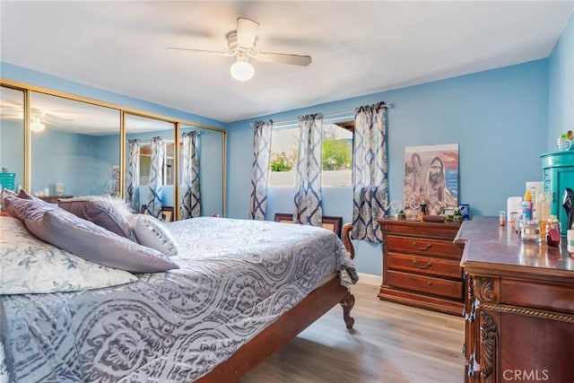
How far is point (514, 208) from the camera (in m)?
1.986
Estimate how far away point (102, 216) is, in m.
1.332
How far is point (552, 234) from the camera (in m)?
1.171
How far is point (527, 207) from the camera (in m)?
1.459
